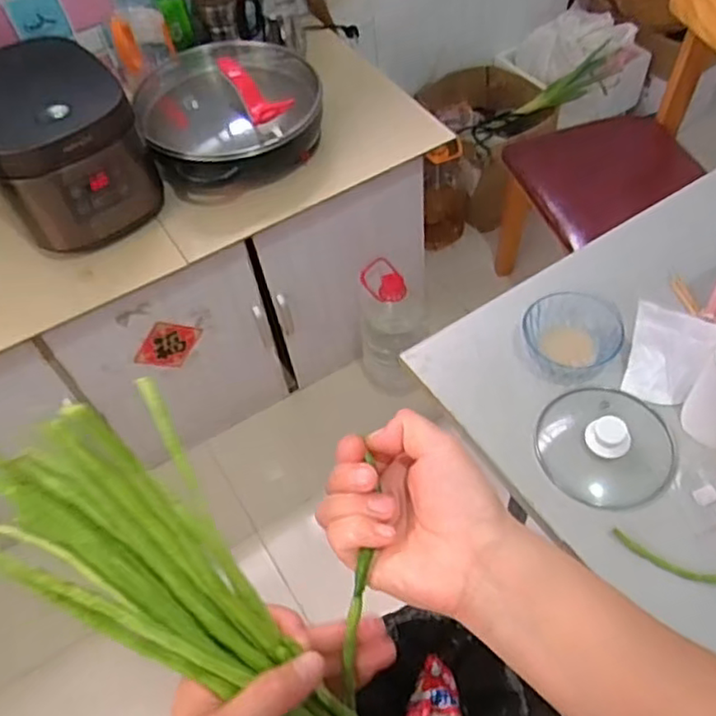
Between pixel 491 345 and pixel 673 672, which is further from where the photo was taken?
pixel 491 345

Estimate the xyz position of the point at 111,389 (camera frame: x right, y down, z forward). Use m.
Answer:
(-0.523, 0.069, 1.461)

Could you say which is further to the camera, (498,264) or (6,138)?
(498,264)

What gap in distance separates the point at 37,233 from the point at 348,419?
37.26 inches

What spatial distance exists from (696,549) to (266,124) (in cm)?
101.1

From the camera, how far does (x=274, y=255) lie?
1464 mm

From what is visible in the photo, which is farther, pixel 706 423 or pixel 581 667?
pixel 706 423

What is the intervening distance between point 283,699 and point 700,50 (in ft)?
5.591

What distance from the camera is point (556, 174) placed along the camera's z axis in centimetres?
170.1

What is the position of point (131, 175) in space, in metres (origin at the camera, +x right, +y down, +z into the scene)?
(-0.403, -0.327, 1.235)

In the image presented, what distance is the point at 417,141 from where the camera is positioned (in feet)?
4.706

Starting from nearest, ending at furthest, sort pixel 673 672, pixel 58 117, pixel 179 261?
pixel 673 672 → pixel 58 117 → pixel 179 261

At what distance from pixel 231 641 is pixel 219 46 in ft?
4.708

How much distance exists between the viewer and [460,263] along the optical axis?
91.21 inches

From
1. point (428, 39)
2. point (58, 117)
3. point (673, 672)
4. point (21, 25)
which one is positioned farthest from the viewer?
point (428, 39)

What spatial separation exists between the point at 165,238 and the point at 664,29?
1841mm

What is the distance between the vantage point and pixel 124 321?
1385 mm

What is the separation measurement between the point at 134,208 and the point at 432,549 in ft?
3.683

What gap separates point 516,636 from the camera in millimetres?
308

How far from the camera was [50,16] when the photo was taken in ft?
4.821

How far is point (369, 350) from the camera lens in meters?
1.720

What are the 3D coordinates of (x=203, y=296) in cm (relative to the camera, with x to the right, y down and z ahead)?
(-32.6, -13.1, 145.2)

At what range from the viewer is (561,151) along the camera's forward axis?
1.687 meters
